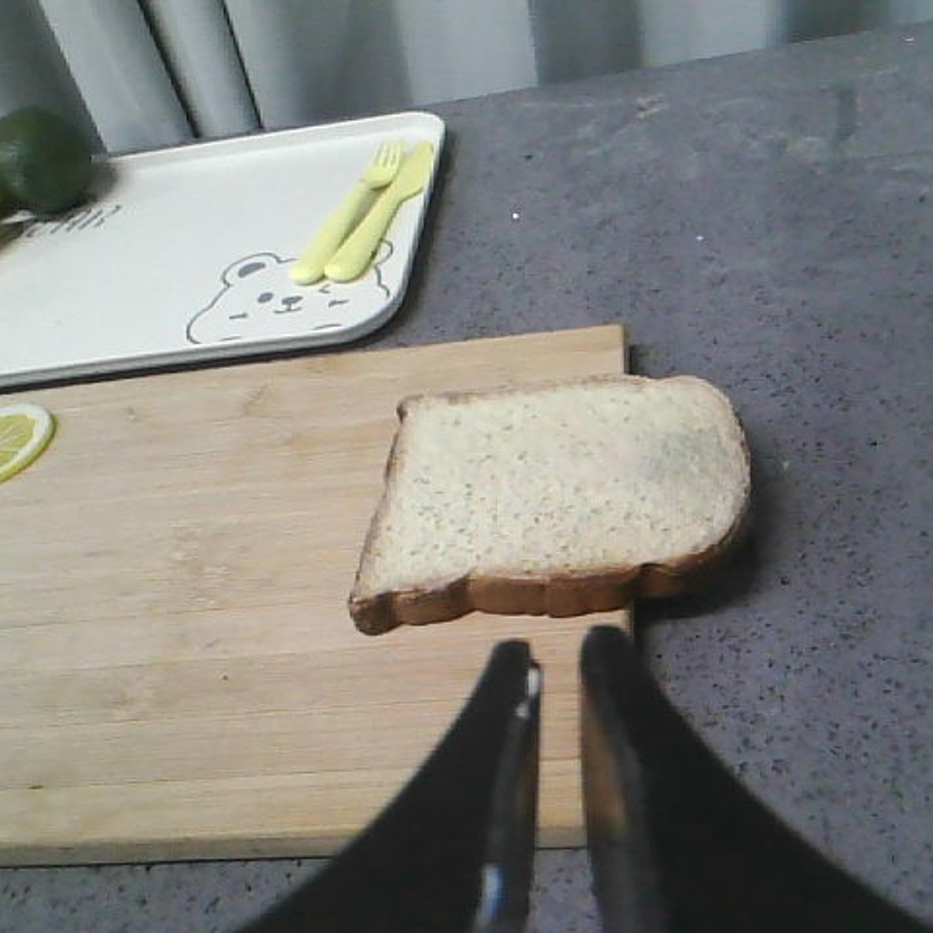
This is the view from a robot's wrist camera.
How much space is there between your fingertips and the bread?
9 inches
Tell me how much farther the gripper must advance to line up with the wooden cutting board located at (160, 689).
7 inches
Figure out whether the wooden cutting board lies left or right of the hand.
Left
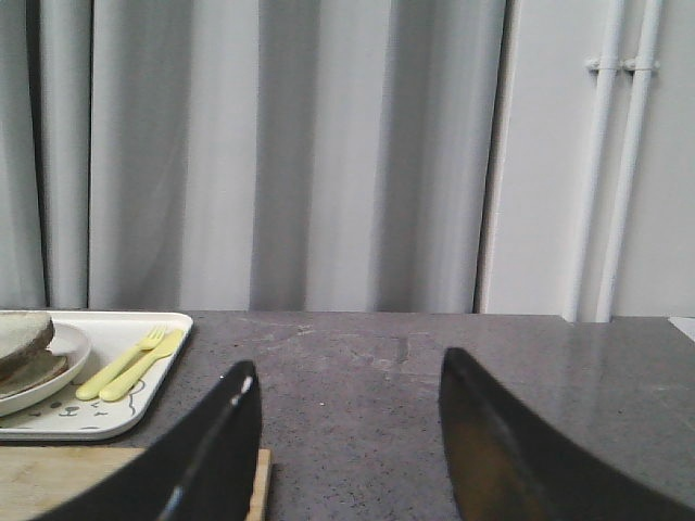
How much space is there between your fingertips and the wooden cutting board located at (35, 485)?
14 inches
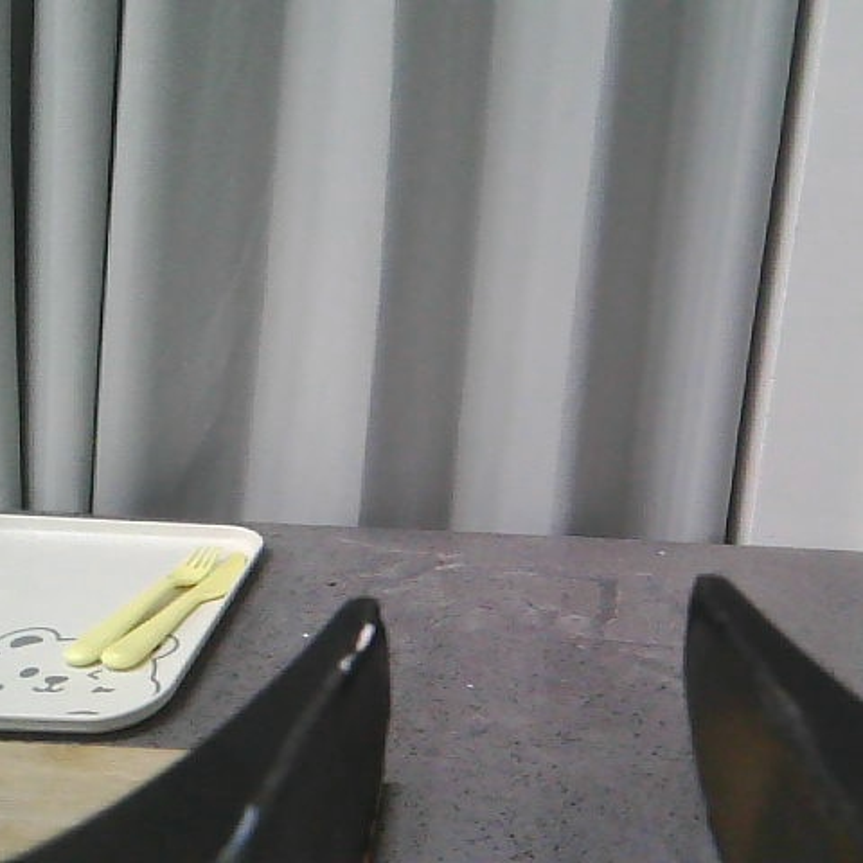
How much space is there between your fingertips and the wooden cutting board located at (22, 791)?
15 inches
